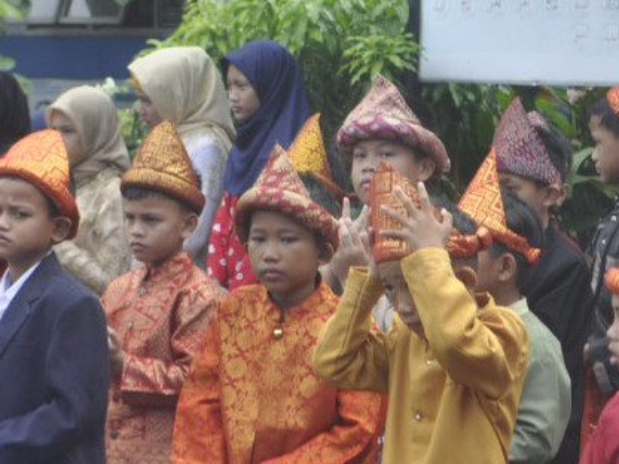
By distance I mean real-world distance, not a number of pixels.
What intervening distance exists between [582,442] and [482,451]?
1456mm

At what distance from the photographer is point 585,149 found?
25.3ft

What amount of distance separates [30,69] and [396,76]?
309 inches

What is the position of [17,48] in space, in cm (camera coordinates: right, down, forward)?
(-273, -172, 1483)

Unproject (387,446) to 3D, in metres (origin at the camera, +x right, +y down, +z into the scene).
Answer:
(0.22, 0.60, 4.43)

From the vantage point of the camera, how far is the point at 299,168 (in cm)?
584

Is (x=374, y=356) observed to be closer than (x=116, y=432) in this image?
Yes

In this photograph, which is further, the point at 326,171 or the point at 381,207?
the point at 326,171

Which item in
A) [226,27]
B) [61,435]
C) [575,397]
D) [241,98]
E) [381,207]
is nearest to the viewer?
[381,207]

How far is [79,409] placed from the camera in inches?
191

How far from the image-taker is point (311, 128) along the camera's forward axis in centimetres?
600

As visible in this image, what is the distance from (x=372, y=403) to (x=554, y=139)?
70.0 inches

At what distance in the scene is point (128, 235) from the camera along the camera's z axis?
18.3ft

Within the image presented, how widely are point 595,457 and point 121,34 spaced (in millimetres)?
10816

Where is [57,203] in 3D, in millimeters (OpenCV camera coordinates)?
(-808, -93, 5090)

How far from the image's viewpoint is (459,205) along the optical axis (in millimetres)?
4709

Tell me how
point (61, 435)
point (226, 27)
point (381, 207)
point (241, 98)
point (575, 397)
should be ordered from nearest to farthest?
point (381, 207) < point (61, 435) < point (575, 397) < point (241, 98) < point (226, 27)

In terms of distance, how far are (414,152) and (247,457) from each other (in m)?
1.36

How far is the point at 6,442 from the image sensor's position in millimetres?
4765

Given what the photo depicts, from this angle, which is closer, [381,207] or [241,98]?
[381,207]

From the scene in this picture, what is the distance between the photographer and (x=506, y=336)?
166 inches

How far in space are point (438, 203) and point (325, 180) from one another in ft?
4.42

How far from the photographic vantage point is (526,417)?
15.4ft
